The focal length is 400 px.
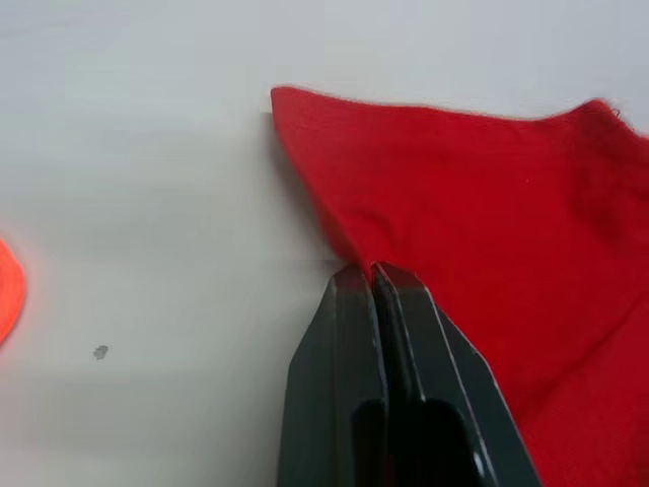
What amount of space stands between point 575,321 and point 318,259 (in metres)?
0.067

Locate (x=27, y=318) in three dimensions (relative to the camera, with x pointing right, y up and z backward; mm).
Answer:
(-67, -17, -89)

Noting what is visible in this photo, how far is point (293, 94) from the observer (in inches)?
4.97

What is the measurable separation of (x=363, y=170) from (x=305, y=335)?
2.33 inches

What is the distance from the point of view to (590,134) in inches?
5.36

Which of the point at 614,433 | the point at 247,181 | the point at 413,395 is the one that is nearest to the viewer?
the point at 413,395

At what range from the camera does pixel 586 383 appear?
0.293ft

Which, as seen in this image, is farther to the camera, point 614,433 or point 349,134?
point 349,134

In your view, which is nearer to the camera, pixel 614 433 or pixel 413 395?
pixel 413 395

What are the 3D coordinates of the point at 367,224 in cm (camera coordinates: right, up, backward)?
(1.1, 0.5, -10.4)

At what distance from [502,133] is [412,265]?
64 millimetres

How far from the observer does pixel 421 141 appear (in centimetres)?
12.3

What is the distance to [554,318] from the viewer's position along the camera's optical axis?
0.100 m

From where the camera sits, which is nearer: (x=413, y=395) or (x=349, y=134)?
(x=413, y=395)

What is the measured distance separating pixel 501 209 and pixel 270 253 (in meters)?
0.070

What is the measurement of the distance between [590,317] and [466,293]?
0.108 ft

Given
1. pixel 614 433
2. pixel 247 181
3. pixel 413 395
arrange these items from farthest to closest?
pixel 247 181
pixel 614 433
pixel 413 395

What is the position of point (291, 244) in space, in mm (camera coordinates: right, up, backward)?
(-9, 0, -107)

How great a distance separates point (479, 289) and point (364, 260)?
3.2 centimetres

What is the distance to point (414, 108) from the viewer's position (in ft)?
0.428

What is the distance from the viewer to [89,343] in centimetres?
8.8

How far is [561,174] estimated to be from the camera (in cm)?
12.9

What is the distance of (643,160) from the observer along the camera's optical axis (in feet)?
0.424
